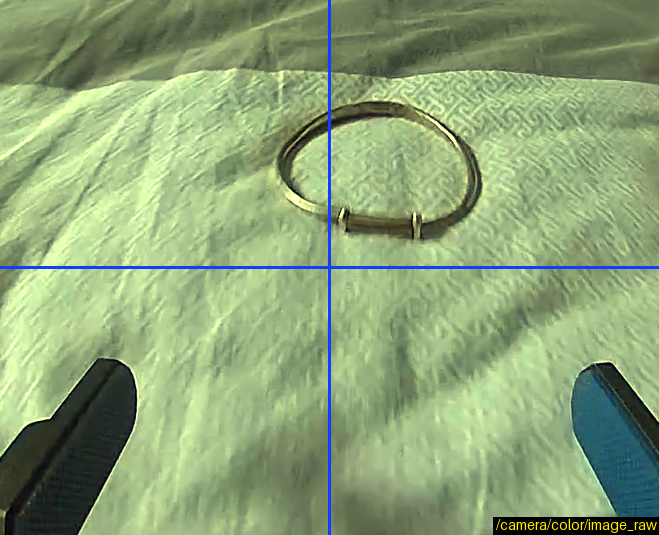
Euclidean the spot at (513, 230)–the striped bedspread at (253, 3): 17.0 centimetres.
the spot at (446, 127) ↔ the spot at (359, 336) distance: 9.4 centimetres.
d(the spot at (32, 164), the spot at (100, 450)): 13.7 centimetres.
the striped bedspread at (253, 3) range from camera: 24.9 centimetres.
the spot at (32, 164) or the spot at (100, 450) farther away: The spot at (32, 164).
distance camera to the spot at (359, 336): 15.6 centimetres.
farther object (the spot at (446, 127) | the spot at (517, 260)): The spot at (446, 127).
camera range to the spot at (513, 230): 17.7 centimetres.
